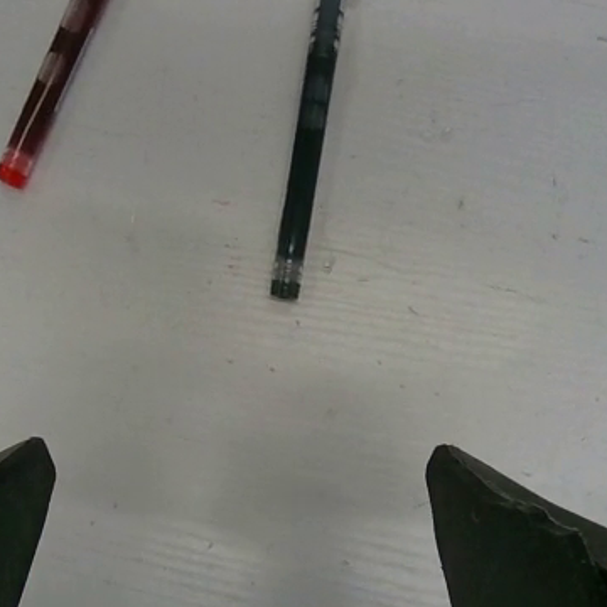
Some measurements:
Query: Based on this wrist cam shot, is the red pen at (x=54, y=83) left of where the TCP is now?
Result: yes
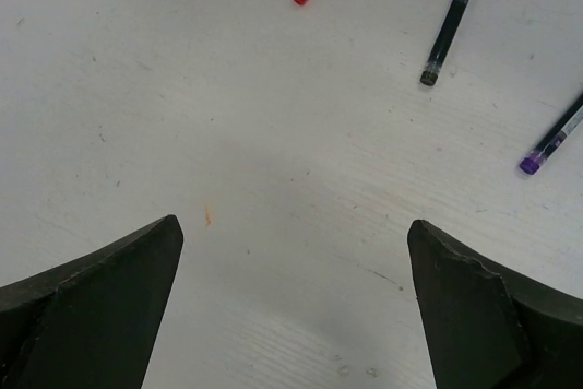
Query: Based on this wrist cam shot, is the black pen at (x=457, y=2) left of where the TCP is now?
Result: no
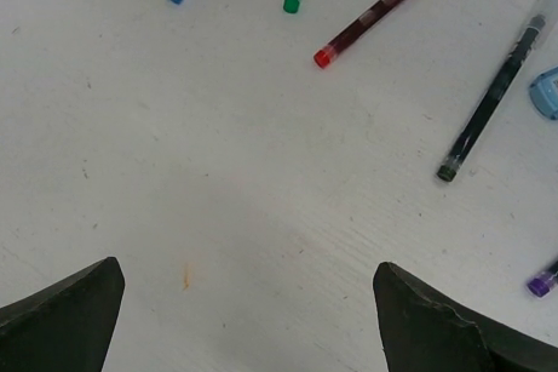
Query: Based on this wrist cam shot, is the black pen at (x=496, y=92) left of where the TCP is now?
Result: no
